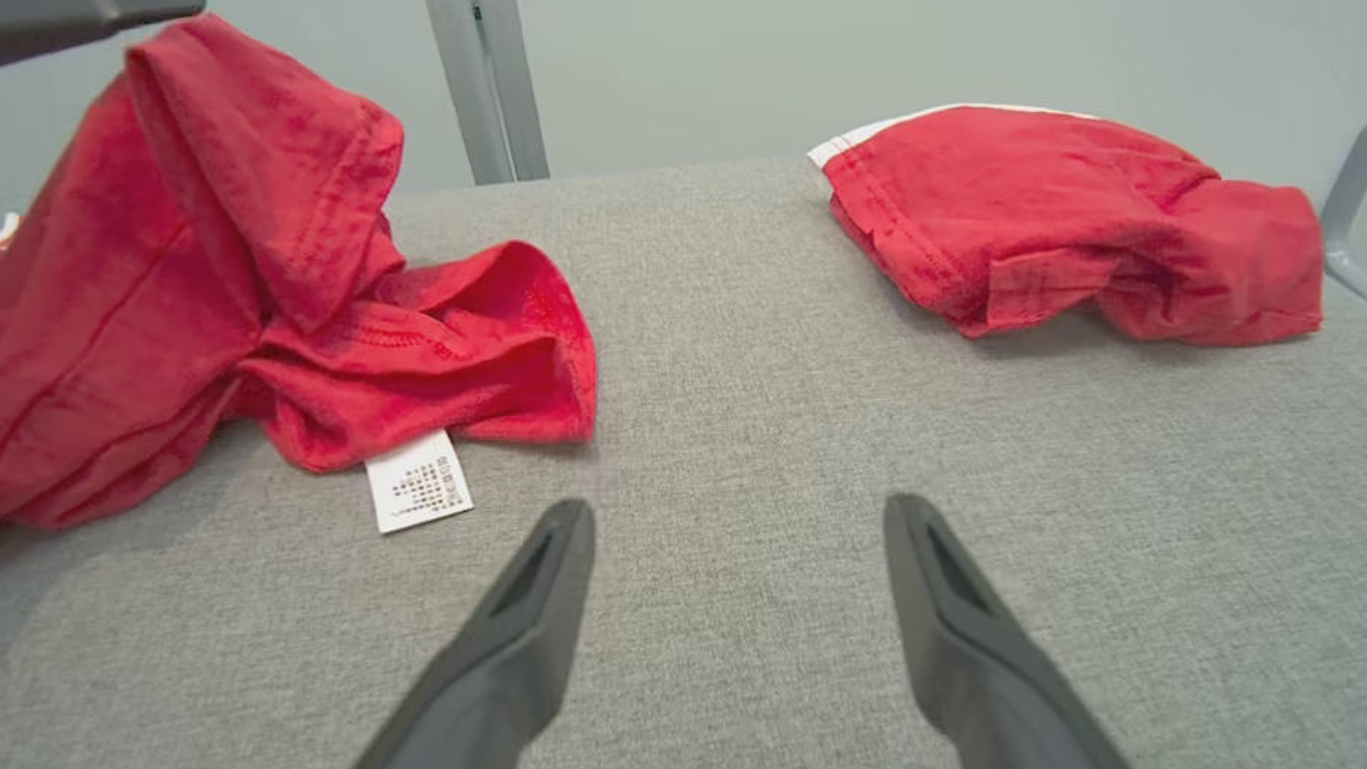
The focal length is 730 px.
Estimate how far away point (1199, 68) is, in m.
0.752
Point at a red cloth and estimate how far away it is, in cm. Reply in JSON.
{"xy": [1023, 214], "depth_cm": 24.9}
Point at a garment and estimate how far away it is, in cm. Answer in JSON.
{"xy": [19, 377], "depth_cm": 17.8}
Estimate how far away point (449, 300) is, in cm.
25.5
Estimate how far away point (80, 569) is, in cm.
19.6
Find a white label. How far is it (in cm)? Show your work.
Position in the image: (419, 490)
Edges: (373, 494), (461, 467)
Size in pixels = sqrt((461 - 373)^2 + (494 - 467)^2) = 92 px
Physical size ≈ 2.6 cm
Depth = focal length * physical size / size in pixels = 730 * 2.6 / 92 = 20.6 cm
